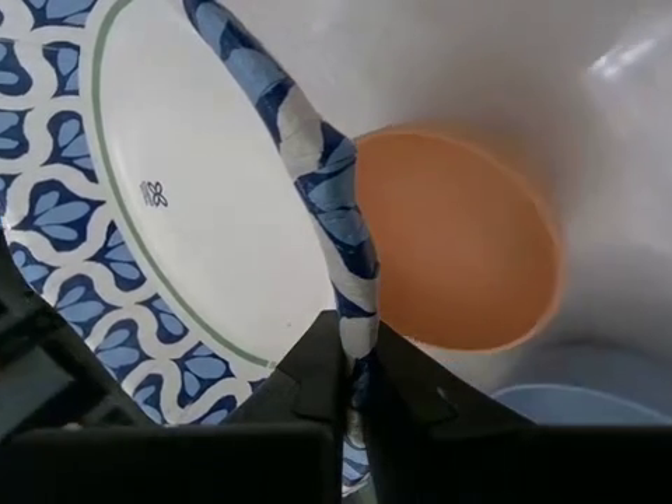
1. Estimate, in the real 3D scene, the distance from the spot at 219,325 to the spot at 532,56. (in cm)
20.3 centimeters.
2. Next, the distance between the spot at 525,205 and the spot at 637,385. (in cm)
12.1 centimeters.
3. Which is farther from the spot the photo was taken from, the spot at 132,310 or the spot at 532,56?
The spot at 532,56.
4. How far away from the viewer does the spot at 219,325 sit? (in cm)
18.6 centimeters.
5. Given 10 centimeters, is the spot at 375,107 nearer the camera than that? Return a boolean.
False
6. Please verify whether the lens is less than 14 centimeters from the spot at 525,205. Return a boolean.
False
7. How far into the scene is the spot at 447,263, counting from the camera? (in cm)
31.8 centimeters.
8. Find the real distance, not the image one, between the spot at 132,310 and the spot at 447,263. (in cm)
21.0 centimeters.
